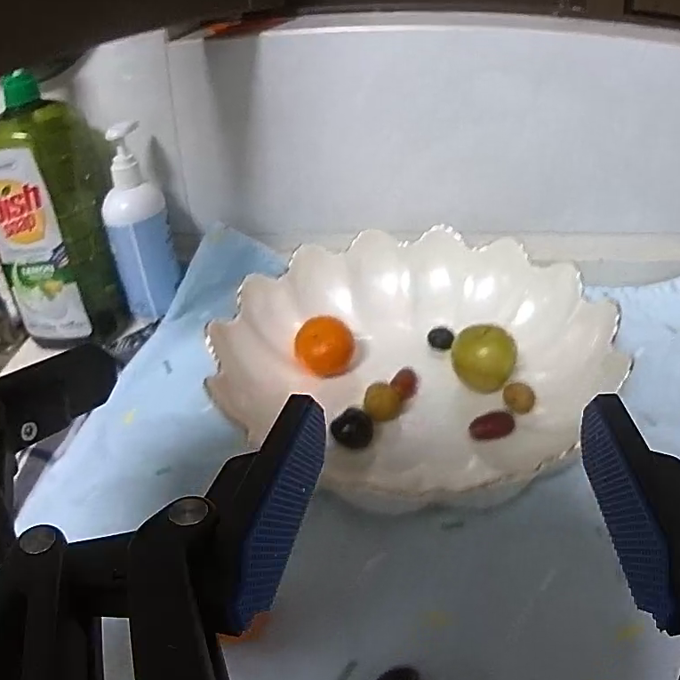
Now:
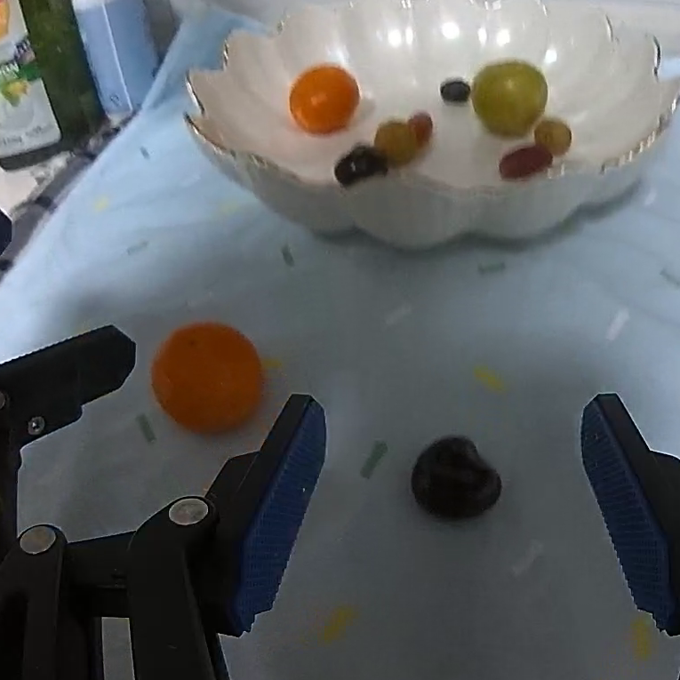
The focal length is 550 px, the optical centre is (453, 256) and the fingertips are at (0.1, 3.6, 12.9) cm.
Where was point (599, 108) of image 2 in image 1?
[561, 371]
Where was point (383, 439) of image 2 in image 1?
[354, 659]
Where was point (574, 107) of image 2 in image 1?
[541, 365]
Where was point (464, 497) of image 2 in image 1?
out of view
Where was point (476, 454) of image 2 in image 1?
out of view
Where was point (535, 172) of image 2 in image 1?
[499, 436]
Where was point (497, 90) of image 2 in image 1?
[471, 358]
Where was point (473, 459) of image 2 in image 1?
out of view
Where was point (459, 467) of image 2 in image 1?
out of view
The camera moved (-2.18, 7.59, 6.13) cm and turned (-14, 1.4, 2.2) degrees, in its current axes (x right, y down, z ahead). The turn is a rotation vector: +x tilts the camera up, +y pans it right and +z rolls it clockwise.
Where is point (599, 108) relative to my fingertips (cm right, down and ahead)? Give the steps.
Same point in image 1: (561, 371)
Lens distortion: too large to triangulate
Depth: about 33.1 cm
Right of the camera: about 9.3 cm
Down from the camera: about -9.3 cm
From the fingertips = (right, down, depth) - fingertips = (9.3, -9.3, 33.1) - (0.1, 3.6, 12.9) = (9.2, -12.9, 20.2) cm
Between the fingers? no
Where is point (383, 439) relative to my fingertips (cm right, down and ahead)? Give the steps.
Same point in image 1: (354, 659)
Lens distortion: too large to triangulate
Depth: about 19.5 cm
Right of the camera: about -2.6 cm
Down from the camera: about 6.8 cm
From the fingertips = (right, down, depth) - fingertips = (-2.6, 6.8, 19.5) - (0.1, 3.6, 12.9) = (-2.7, 3.2, 6.6) cm
Between the fingers? no
